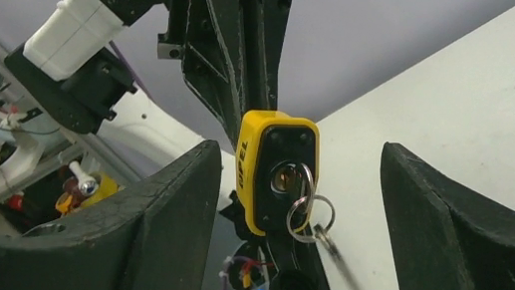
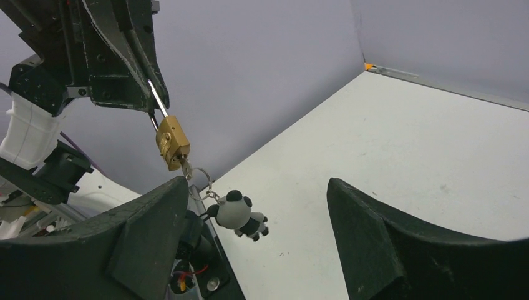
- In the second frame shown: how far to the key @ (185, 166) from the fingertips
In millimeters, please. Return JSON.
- {"answer_mm": 63}
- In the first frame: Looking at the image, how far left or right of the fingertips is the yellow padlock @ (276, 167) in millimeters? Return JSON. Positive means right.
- {"right_mm": -10}
